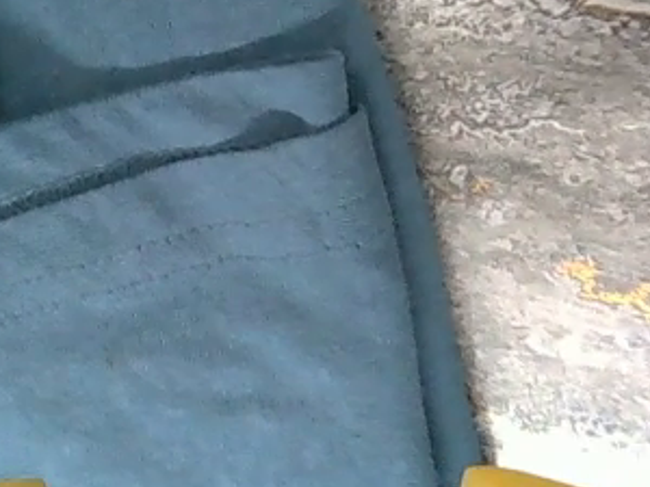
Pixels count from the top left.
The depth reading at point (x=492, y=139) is 13.1 cm.
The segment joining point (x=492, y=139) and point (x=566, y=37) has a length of 1.8 cm.
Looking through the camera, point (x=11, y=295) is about 16.1 cm away.
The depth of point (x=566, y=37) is 12.2 cm.
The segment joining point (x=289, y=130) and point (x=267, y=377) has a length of 4.7 cm.
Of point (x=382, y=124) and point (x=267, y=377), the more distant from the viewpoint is point (x=267, y=377).
